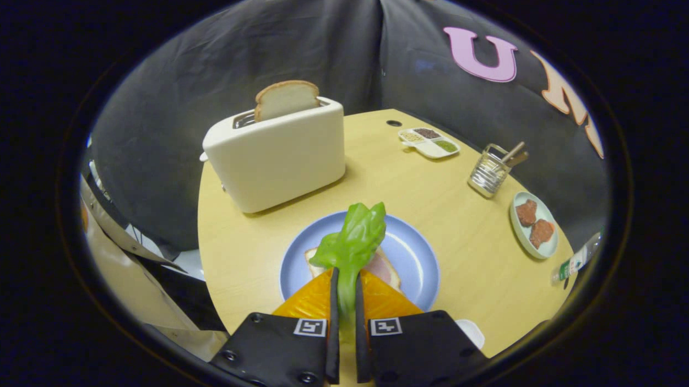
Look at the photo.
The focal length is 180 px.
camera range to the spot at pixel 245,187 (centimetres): 23.4
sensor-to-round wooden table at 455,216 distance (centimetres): 28.8
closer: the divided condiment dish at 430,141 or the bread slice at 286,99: bread slice
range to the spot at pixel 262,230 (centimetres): 27.1
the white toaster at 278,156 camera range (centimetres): 23.0
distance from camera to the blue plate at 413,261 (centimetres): 21.9
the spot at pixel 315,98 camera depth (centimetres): 21.8
